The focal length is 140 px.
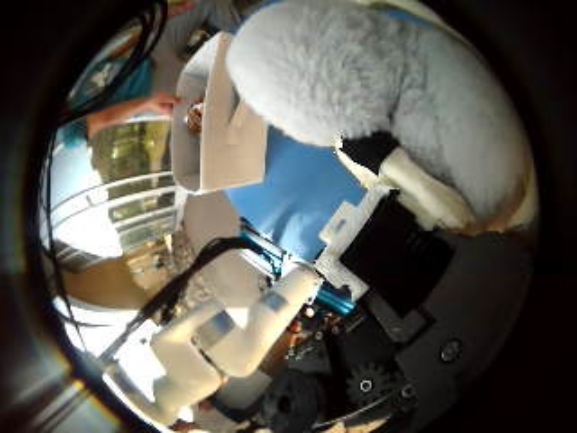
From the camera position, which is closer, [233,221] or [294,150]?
[294,150]

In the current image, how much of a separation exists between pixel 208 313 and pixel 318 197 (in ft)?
1.094

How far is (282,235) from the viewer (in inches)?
13.95

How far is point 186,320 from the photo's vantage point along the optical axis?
0.189 meters

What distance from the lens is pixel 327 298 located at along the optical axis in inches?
15.10

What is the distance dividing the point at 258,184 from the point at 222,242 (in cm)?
17.3

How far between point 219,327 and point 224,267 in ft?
9.016

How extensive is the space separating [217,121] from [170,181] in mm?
3098

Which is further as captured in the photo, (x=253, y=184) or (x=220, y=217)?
(x=220, y=217)

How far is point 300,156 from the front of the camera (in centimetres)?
26.6

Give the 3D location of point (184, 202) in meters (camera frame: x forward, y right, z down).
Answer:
(3.050, -2.685, -0.254)

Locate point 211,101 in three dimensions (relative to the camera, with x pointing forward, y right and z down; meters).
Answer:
(0.168, -0.126, -0.183)

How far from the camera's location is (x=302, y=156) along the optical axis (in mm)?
264

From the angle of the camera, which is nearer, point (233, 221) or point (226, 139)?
point (226, 139)

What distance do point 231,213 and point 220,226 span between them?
0.479m

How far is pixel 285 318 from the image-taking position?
266mm

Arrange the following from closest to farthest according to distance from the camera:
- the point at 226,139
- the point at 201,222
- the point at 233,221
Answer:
the point at 226,139 → the point at 233,221 → the point at 201,222

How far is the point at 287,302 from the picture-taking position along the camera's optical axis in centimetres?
29.2

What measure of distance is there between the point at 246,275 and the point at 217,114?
2.317 m

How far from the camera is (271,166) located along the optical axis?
1.027 feet

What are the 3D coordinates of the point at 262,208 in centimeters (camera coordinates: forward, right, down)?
(36.7, -7.0, -1.2)

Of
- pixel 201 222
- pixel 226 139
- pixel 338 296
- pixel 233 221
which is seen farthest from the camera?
pixel 201 222

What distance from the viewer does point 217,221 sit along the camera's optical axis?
2.170 meters
